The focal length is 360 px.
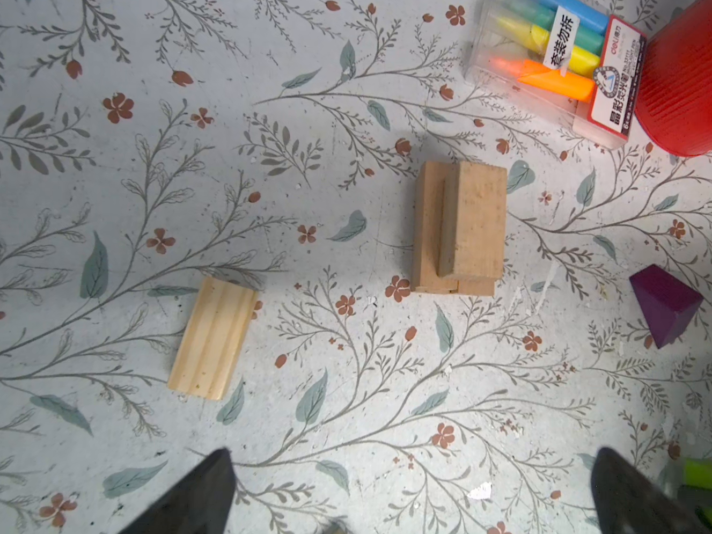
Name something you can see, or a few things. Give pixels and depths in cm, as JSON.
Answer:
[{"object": "purple block", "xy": [664, 301], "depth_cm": 23.4}]

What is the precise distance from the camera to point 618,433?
0.802 feet

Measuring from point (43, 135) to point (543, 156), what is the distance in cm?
32.2

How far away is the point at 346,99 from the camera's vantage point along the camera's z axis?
254 millimetres

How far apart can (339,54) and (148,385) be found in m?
0.229

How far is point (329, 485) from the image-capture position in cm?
22.9

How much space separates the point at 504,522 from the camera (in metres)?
0.233

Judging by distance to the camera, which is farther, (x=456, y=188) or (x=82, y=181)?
(x=82, y=181)

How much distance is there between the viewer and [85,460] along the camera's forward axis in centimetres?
22.2

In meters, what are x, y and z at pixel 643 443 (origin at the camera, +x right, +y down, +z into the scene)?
(0.218, 0.126, 0.245)

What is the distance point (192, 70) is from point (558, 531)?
37.7 cm

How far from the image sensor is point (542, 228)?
10.09 inches

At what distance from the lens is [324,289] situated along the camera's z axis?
240mm

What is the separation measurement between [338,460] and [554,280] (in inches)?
7.48

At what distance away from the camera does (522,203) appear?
10.12 inches

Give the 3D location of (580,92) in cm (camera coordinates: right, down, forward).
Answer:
(17.3, -12.6, 25.4)

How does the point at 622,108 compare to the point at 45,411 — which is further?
the point at 622,108

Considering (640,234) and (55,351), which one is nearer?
(55,351)
